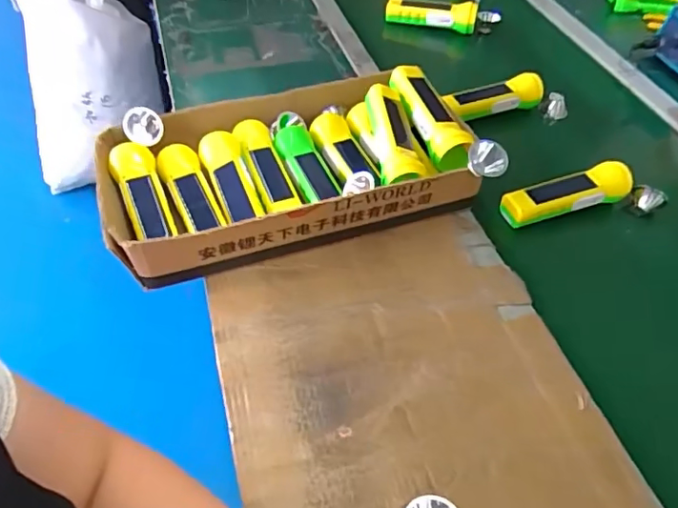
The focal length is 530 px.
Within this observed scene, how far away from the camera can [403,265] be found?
23.94 inches

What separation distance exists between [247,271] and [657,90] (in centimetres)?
76.2

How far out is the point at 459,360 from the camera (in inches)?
20.50

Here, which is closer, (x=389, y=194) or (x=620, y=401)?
(x=389, y=194)

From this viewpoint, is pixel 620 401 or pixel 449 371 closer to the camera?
pixel 449 371

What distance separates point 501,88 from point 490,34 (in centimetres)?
25.4

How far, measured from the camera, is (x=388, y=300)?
1.865ft

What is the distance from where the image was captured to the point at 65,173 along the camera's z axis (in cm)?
154.7

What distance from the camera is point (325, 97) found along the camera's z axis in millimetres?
703

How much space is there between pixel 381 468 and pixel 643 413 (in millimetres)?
710

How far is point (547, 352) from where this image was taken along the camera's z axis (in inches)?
21.04

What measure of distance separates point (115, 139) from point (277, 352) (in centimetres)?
32.1

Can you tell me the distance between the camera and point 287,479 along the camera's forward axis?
43.8 cm

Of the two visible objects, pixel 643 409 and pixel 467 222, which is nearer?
pixel 467 222

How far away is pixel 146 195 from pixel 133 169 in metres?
0.032

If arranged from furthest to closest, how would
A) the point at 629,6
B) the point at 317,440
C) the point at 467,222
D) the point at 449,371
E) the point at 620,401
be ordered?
the point at 629,6 → the point at 620,401 → the point at 467,222 → the point at 449,371 → the point at 317,440

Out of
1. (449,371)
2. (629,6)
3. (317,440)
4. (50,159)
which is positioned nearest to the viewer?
(317,440)

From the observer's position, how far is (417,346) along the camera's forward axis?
1.744ft

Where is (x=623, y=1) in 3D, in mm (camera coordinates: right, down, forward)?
(556, -494, 1067)

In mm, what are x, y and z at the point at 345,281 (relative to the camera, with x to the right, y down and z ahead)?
(7, 31, 589)

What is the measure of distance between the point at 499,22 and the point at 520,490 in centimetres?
84.3

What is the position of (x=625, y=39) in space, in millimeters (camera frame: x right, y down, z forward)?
(576, -432, 1096)

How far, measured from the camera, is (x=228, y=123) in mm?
665
